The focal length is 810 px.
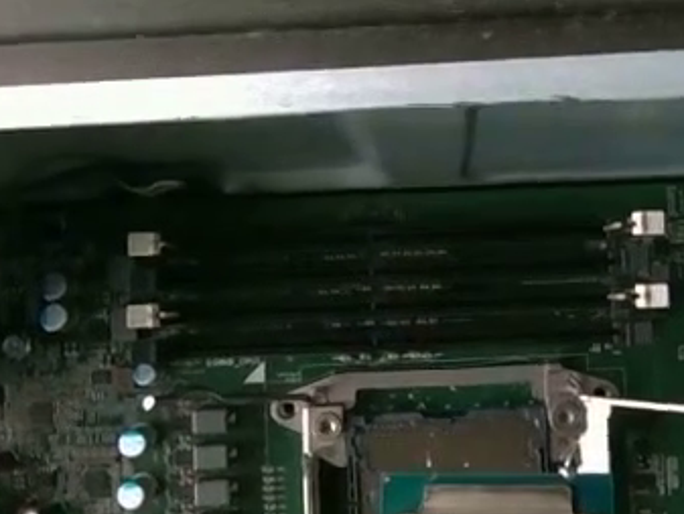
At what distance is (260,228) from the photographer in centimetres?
24.9

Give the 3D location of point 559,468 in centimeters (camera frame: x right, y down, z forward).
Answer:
(6.3, 6.1, 22.9)

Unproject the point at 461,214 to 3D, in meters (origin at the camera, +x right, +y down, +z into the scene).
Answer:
(0.036, -0.013, 0.240)

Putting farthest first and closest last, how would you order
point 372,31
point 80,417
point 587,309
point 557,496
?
point 80,417 > point 587,309 > point 557,496 > point 372,31

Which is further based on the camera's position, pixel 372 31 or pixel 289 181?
pixel 289 181

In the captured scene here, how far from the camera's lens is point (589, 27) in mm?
91

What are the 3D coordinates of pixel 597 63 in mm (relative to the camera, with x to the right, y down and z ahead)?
(30, -22, 91)

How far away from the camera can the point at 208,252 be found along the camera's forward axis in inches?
9.83

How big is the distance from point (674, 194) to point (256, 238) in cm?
12.7

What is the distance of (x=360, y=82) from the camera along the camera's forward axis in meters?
0.094

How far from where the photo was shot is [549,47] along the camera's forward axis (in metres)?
0.091

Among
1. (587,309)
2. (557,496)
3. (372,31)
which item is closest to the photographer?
(372,31)

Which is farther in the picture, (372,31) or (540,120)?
(540,120)

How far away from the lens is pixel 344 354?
243 millimetres

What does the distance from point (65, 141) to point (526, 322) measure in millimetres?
133

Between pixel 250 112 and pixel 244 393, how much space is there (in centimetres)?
16.2

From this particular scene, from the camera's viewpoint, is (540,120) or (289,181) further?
(289,181)

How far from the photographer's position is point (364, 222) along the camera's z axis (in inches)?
9.62

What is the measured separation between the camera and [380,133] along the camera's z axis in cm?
17.3

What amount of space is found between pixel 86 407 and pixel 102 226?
0.055m

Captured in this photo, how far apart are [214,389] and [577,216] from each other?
12.1 cm

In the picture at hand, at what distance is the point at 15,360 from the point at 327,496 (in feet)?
0.340

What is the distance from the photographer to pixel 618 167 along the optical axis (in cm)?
21.9
